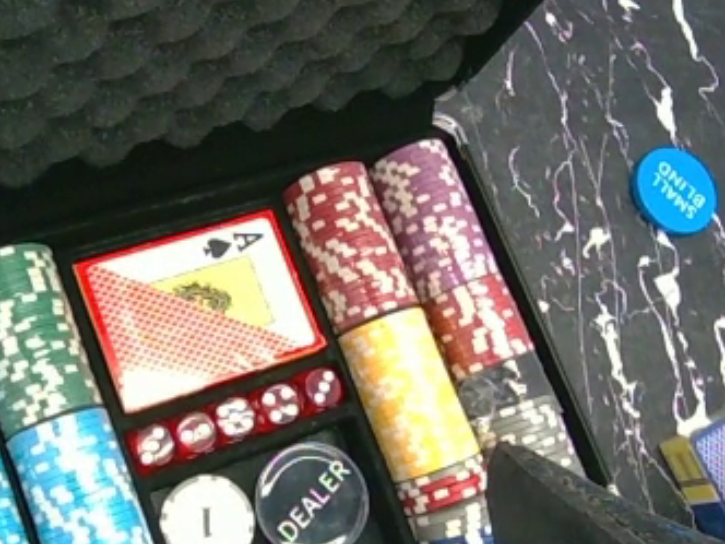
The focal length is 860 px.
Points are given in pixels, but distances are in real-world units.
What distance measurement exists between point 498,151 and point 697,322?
0.141m

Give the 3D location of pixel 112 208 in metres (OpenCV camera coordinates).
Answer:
(-0.101, -0.026, 0.342)

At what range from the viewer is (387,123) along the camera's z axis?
401 millimetres

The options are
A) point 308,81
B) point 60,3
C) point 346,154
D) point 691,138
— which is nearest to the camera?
point 60,3

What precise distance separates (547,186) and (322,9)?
20.6cm

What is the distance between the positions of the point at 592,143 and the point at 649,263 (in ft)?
0.239

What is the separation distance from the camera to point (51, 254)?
328mm

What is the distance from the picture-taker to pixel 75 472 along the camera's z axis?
0.294m

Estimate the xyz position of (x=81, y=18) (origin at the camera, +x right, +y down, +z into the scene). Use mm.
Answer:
(-84, -76, 254)

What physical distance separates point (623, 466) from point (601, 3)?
27.0cm

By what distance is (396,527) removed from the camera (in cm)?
35.8

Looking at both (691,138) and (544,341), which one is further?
(691,138)

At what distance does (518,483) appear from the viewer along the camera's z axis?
0.136m

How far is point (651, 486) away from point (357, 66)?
9.96 inches

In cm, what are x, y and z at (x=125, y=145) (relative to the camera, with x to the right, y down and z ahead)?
(-9.4, -5.0, 33.7)

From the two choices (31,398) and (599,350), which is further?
(599,350)

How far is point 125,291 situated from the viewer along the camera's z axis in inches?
13.49

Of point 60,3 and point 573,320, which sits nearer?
point 60,3

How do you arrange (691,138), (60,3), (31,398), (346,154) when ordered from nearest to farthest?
(60,3) < (31,398) < (346,154) < (691,138)

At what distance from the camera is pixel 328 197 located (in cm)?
37.2

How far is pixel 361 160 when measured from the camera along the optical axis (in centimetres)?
39.2

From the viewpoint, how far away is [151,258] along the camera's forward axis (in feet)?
1.152

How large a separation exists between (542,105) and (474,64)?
10.9cm
